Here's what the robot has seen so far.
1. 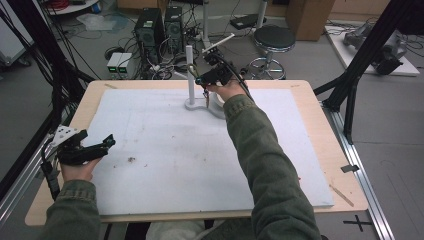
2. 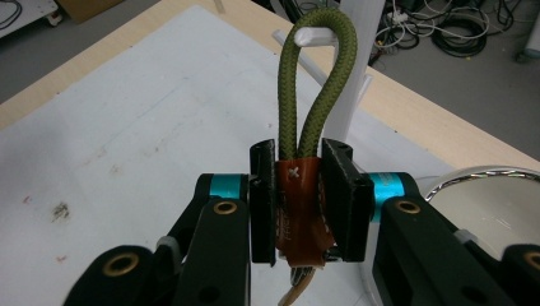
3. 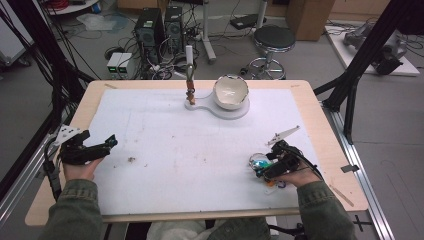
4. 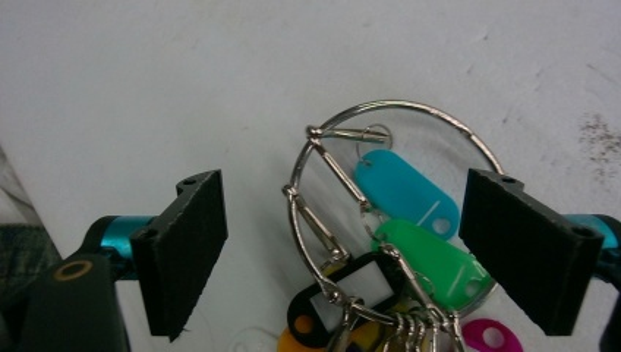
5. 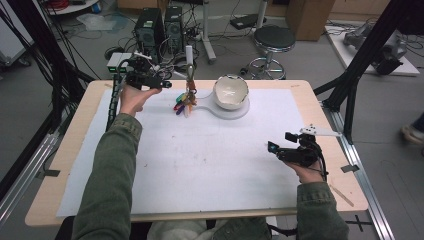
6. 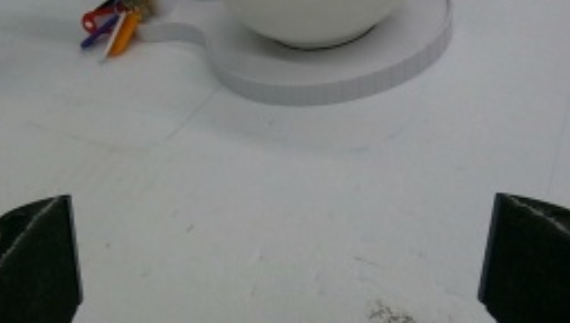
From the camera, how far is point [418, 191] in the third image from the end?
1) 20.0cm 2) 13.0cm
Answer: 2)
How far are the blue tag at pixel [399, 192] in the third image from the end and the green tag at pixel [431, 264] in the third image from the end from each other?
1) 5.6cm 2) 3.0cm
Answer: 2)
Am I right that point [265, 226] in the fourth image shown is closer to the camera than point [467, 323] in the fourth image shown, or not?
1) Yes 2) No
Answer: 2)
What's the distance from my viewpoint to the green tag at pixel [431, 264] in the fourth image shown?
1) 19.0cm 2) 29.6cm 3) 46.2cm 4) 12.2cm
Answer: 4)
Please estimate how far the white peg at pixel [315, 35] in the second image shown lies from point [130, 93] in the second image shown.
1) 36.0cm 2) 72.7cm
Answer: 1)
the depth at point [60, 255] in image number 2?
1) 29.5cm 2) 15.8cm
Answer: 1)
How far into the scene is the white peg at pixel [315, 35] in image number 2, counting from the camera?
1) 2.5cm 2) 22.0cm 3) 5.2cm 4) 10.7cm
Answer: 4)
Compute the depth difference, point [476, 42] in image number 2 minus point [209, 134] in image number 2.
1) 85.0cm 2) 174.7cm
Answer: 1)
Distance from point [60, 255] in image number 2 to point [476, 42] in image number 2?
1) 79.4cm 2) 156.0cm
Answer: 2)
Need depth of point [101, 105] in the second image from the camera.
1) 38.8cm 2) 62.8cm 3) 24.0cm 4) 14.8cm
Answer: 1)
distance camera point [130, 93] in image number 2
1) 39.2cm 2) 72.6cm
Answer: 1)
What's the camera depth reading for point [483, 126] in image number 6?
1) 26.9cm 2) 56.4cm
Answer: 1)
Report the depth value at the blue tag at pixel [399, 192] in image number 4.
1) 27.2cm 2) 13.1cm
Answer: 2)
